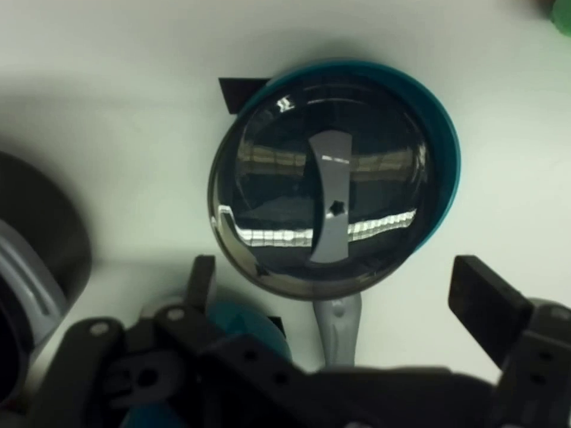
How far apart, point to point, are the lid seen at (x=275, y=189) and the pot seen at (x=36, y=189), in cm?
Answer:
around 11.8 cm
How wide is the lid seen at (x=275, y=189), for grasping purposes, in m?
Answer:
around 0.117 m
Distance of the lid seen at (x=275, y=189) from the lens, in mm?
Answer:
around 211 mm
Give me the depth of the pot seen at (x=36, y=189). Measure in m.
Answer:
around 0.216 m
